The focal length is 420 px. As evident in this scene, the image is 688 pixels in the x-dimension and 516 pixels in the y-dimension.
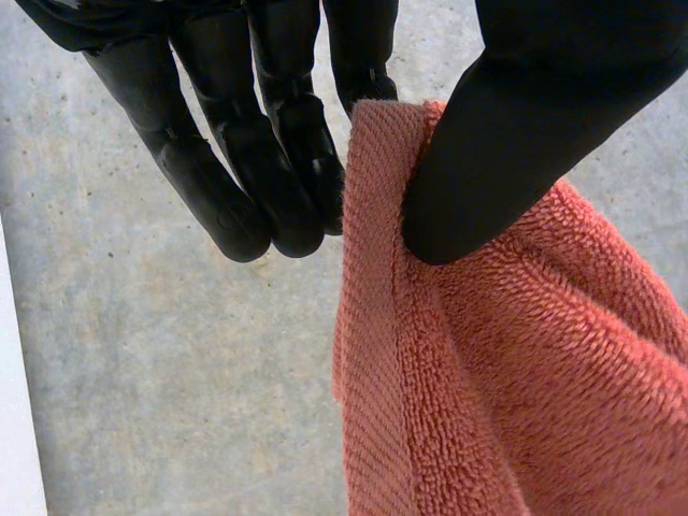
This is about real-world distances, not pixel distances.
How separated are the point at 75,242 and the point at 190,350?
8.63 inches

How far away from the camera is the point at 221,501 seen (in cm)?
55.3

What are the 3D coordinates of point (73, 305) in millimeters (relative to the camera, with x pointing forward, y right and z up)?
(565, -366, -60)

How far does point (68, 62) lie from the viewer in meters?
0.62

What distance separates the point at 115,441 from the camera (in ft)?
1.79

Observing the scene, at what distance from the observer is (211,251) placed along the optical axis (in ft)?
1.96

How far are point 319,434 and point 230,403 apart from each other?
0.13 meters

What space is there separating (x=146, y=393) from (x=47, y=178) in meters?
0.33

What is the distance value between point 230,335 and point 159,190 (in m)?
0.23

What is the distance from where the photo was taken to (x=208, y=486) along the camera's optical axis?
553 millimetres

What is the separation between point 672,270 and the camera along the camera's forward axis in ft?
2.33

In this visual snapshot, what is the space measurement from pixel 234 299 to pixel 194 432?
0.18m

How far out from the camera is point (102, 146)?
60.3 cm

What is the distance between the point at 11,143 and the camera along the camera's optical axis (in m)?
0.59

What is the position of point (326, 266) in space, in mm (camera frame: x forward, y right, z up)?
(616, -27, -6)

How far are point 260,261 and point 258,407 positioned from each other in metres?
0.20

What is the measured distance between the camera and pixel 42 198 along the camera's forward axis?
1.908 feet

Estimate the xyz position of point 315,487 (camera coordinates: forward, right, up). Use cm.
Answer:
(57.2, -4.0, -30.8)
